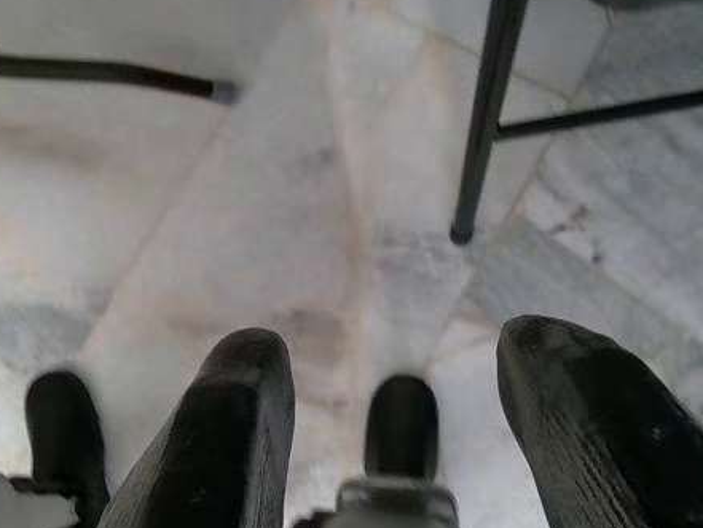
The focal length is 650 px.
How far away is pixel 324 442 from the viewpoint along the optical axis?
0.654 metres

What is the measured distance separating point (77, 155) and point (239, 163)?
182 mm

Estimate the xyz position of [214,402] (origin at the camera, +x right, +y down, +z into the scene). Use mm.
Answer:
(-15, 15, 71)

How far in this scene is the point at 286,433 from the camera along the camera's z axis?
92 mm

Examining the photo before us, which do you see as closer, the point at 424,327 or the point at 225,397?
the point at 225,397

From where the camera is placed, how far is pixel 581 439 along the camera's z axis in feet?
0.232

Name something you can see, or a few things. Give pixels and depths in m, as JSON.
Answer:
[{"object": "pale marble floor", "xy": [222, 220], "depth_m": 0.686}]

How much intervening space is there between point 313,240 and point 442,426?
0.231m

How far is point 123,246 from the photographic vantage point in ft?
2.258

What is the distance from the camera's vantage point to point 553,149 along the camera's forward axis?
2.225 feet

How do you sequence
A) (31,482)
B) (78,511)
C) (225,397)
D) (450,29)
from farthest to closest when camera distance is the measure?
1. (450,29)
2. (78,511)
3. (31,482)
4. (225,397)

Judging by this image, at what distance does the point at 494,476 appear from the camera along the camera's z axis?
64.0 cm

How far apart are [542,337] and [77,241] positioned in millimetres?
684

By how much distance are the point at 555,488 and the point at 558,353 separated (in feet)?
0.058

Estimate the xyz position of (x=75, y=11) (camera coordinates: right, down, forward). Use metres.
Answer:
(-0.311, -0.284, 0.727)

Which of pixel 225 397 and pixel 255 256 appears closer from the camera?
pixel 225 397

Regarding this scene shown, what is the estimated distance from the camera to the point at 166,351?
672 mm

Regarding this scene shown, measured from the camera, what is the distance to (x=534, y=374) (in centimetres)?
8.6
